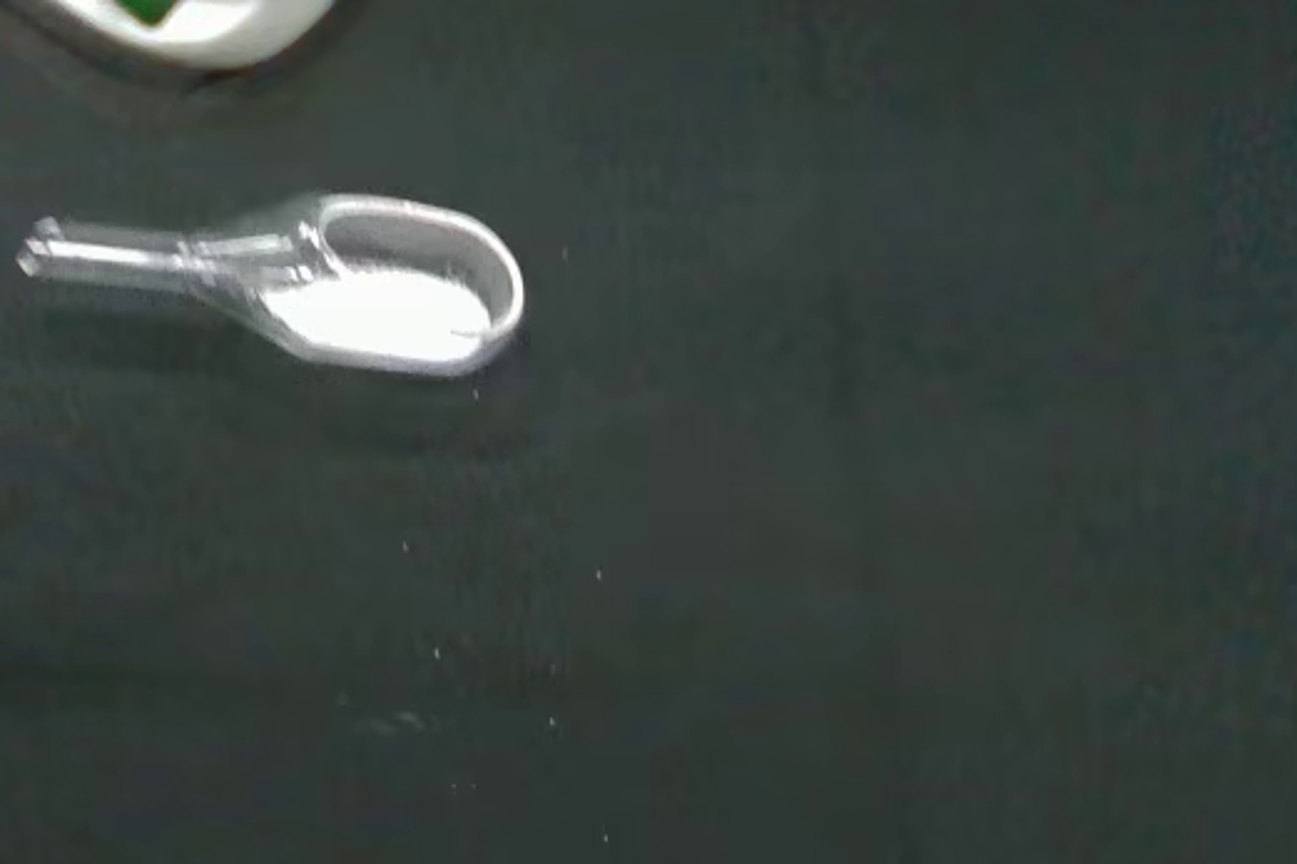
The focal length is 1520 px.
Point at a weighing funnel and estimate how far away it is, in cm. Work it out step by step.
Position in the image: (379, 297)
Edges: (24, 244), (524, 300)
Apparent span = sqrt((524 - 24)^2 + (300 - 244)^2) = 503 px
True span ≈ 11.1 cm
Depth = focal length * true span / apparent span = 1520 * 11.1 / 503 = 33.5 cm
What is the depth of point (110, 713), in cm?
28.7
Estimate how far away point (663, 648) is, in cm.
30.8
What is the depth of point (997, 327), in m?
0.36
